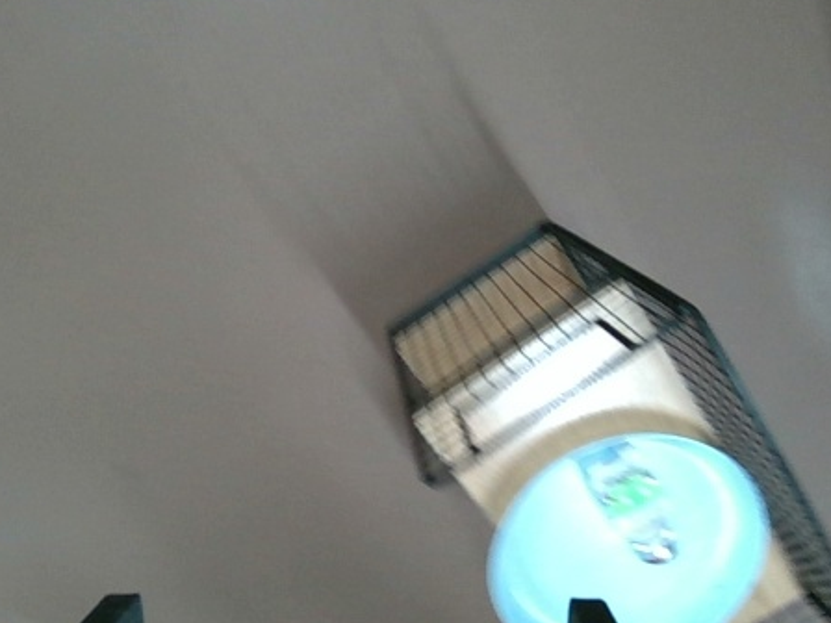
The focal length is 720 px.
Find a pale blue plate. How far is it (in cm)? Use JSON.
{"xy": [557, 551], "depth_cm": 49.1}
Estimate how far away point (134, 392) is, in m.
0.59
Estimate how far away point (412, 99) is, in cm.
52.9
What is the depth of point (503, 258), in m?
0.58
